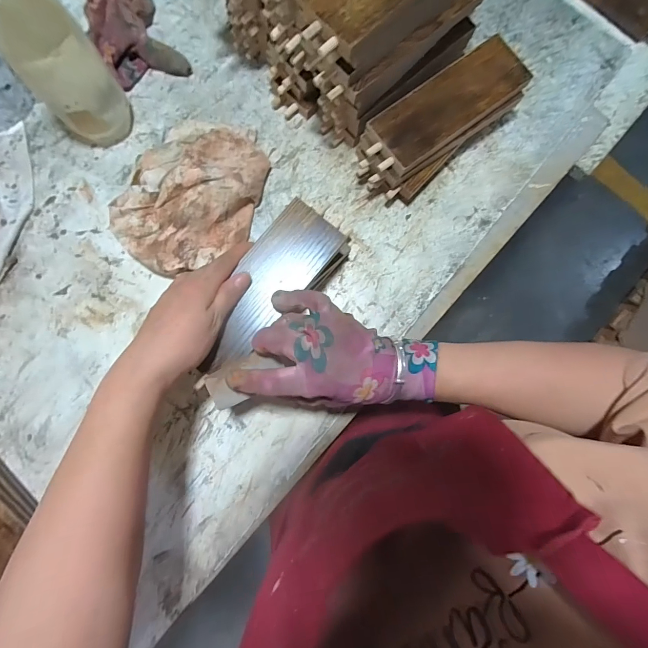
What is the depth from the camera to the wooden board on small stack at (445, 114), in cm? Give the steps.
Edges: (362, 150), (505, 44)
True size parallel to the image plane ≈ 19.5 cm
Apparent size = √((505 - 362)² + (150 - 44)²) = 178 px
Focal length ≈ 350 px
Distance = focal length · true size / apparent size = 350 · 19.5 / 178 = 38.3 cm
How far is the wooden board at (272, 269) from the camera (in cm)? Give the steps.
Edges: (330, 222), (199, 370)
True size parallel to the image plane ≈ 18.6 cm
Apparent size = √((330 - 199)² + (370 - 222)²) = 198 px
Distance = focal length · true size / apparent size = 350 · 18.6 / 198 = 32.9 cm
